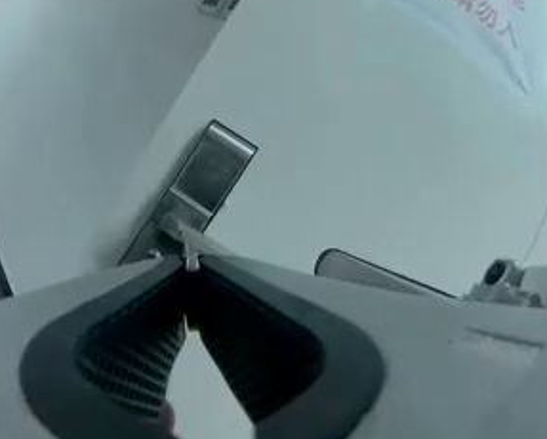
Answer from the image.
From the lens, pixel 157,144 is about 348 mm away.
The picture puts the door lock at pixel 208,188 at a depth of 357 mm.
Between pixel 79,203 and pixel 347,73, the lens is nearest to pixel 347,73.
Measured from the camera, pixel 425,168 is 382 mm away.
